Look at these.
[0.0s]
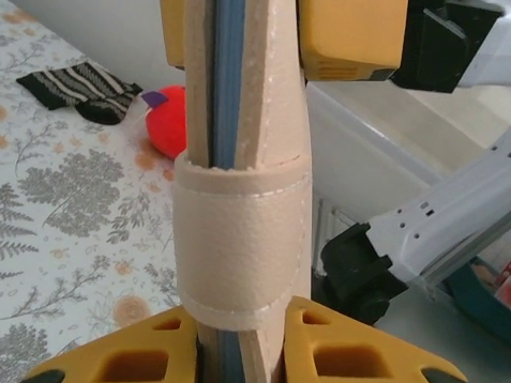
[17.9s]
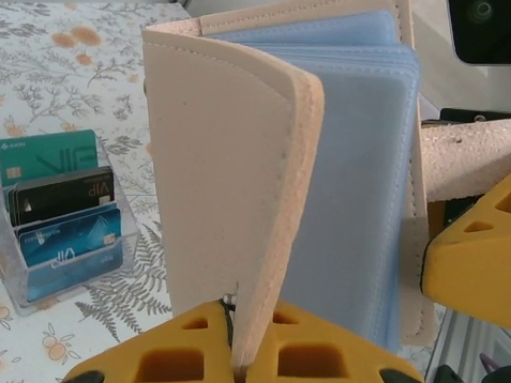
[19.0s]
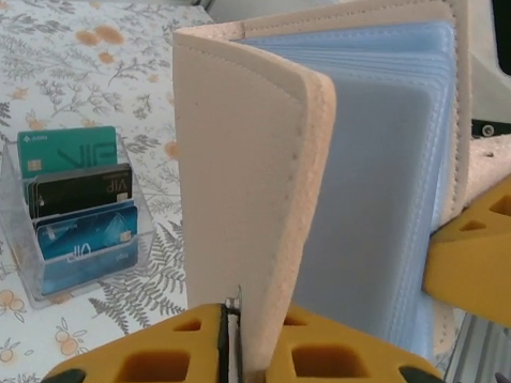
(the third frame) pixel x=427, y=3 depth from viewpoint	100 millimetres
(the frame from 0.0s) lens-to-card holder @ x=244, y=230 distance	55 millimetres
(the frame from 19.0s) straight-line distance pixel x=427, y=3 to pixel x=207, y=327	88 millimetres
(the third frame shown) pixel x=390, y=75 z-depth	102 millimetres
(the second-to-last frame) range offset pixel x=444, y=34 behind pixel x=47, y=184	327 millimetres
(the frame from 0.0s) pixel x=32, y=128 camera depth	505 millimetres
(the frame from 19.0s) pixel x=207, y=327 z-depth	79 millimetres
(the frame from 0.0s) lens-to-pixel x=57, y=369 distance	64 millimetres
